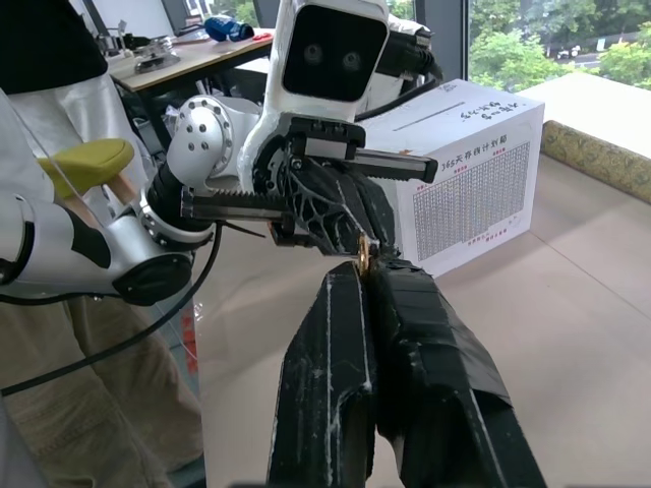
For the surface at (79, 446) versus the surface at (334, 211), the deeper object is the surface at (79, 446).
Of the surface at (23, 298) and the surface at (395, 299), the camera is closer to the surface at (395, 299).
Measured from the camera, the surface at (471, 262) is 41.8 cm away.
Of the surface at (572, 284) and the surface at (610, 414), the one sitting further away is the surface at (572, 284).
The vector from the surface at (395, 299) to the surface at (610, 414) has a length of 30.3 cm.
